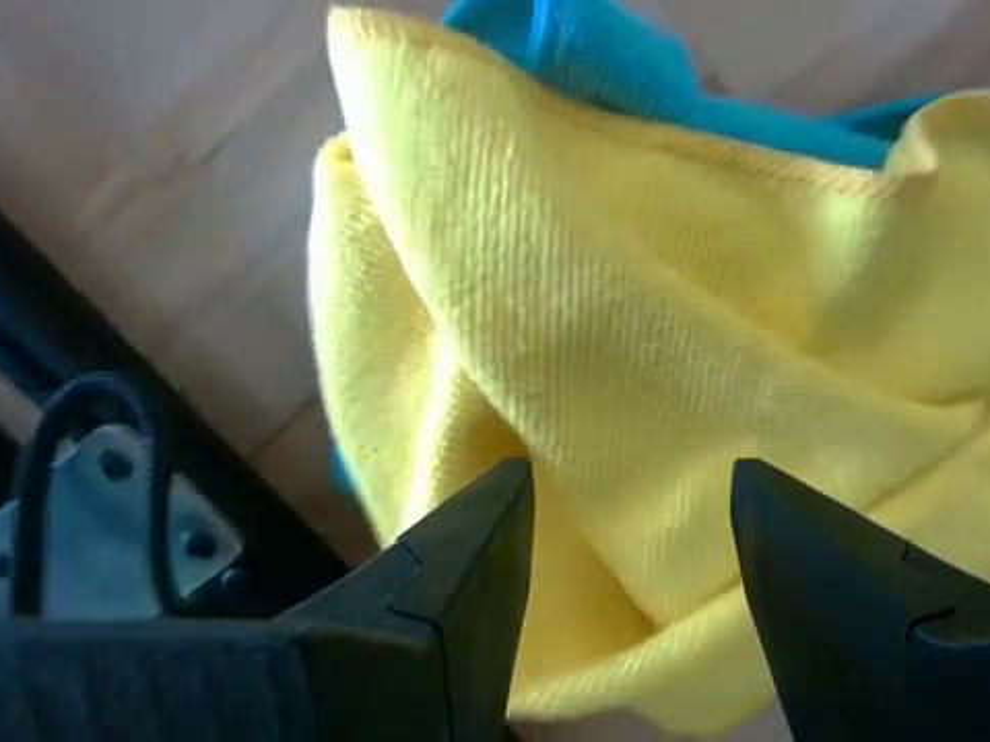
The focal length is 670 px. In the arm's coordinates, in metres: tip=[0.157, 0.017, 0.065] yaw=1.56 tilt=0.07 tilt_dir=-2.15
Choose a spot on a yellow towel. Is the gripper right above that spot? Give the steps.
Yellow towel: at (632, 299)
Going straight down, the gripper lands at: (638, 428)
Error right in the image ~ -0.002 m
Error up in the image ~ 0.027 m
Image right, in the arm's axes = (cos(yaw), sin(yaw)) = (cos(1.56), sin(1.56)) = (0.011, 1.000)
Image up, in the arm's axes = (-sin(yaw), cos(yaw)) = (-1.000, 0.011)
Move = error right * image right + error up * image up = -0.002 * (0.011, 1.000) + 0.027 * (-1.000, 0.011) = (-0.027, -0.002) m
Target = tip + move = (0.157, 0.017) + (-0.027, -0.002) = (0.130, 0.015) m
Distance to move = sqrt((-0.027)**2 + (-0.002)**2) = 0.027 m
Lined up (within 0.02 m)? 0.027 >= 0.02, so no
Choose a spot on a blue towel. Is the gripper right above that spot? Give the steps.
Blue towel: at (578, 42)
Going straight down, the gripper lands at: (638, 428)
Error right in the image ~ -0.013 m
Error up in the image ~ 0.074 m
Image right, in the arm's axes = (cos(yaw), sin(yaw)) = (cos(1.56), sin(1.56)) = (0.011, 1.000)
Image up, in the arm's axes = (-sin(yaw), cos(yaw)) = (-1.000, 0.011)
Move = error right * image right + error up * image up = -0.013 * (0.011, 1.000) + 0.074 * (-1.000, 0.011) = (-0.074, -0.012) m
Target = tip + move = (0.157, 0.017) + (-0.074, -0.012) = (0.083, 0.005) m
Distance to move = sqrt((-0.074)**2 + (-0.012)**2) = 0.075 m
Lined up (within 0.02 m)? 0.075 >= 0.02, so no
